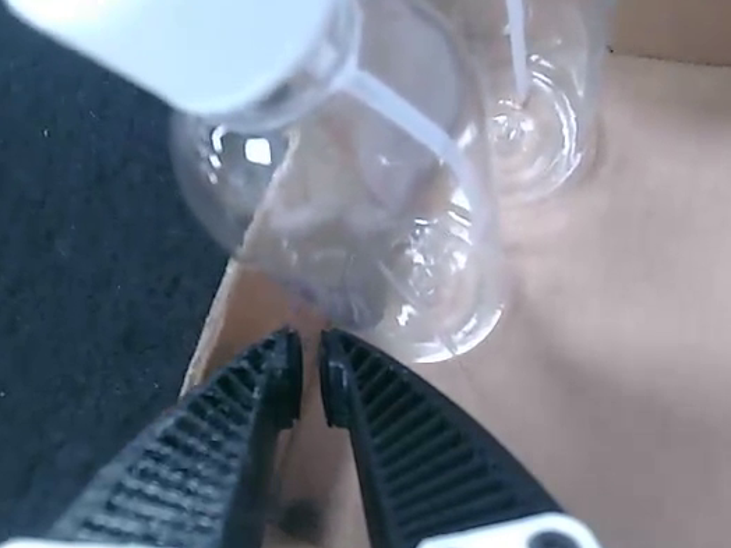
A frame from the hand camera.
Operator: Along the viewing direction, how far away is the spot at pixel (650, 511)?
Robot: Around 13.7 cm
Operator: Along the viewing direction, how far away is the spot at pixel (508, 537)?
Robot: Around 8.2 cm
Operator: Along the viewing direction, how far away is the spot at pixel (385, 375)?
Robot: Around 11.4 cm
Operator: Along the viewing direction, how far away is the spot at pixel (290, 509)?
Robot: Around 15.6 cm
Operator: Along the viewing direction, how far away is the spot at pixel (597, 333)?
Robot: Around 14.6 cm
